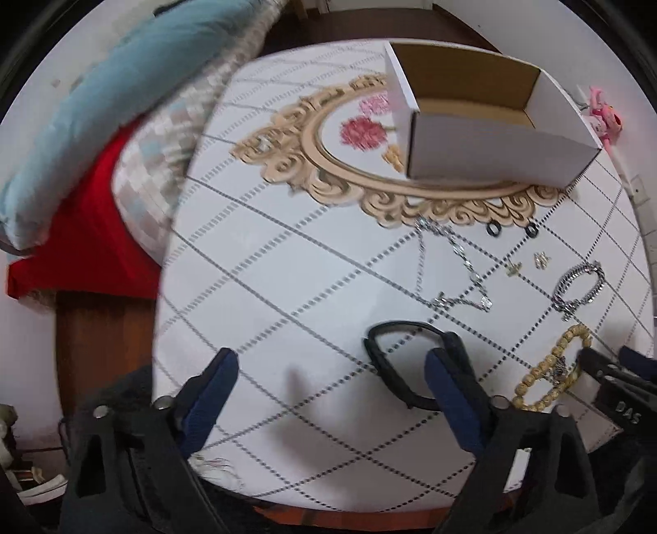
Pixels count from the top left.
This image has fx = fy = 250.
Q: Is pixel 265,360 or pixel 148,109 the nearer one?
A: pixel 265,360
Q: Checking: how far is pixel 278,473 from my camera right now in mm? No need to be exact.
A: 150
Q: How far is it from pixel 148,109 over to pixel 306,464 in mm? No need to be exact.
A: 486
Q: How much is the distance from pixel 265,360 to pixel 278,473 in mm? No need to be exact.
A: 95
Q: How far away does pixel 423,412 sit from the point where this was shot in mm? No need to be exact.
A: 146
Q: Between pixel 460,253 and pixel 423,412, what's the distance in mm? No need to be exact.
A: 116
